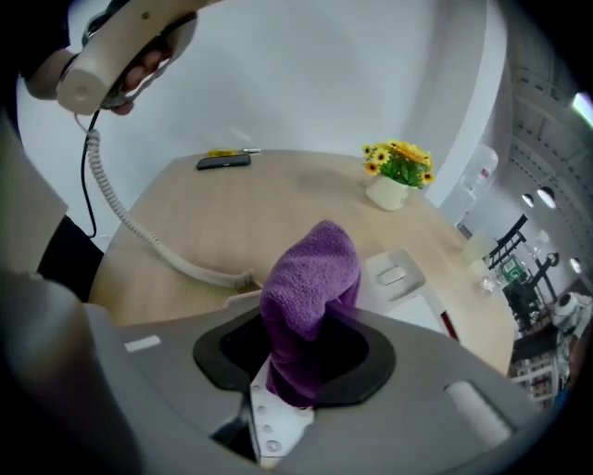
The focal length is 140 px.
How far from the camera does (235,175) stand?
0.344m

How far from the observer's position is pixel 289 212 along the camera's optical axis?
26.6 cm

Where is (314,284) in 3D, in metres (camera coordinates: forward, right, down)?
(0.083, 0.011, 0.031)

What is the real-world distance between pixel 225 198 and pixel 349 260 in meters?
0.274

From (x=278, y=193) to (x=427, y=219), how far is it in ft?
1.496

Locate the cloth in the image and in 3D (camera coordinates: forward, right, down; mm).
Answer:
[310, 298], at (79, 8, 38)

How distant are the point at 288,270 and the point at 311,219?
18.5 cm

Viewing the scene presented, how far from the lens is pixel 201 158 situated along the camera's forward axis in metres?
0.423

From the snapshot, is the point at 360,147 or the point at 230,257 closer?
the point at 230,257

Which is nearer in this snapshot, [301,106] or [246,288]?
[246,288]

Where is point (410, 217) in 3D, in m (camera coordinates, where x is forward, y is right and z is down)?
(0.331, 0.320, -0.049)

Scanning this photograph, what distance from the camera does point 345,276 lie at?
9.3cm

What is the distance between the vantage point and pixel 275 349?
3.26 inches

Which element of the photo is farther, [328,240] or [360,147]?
[360,147]

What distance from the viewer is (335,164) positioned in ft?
1.654

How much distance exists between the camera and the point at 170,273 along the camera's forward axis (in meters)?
0.148

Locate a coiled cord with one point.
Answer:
(139, 232)

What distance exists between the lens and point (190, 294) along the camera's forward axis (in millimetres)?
138

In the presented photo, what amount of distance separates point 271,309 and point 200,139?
2.099ft
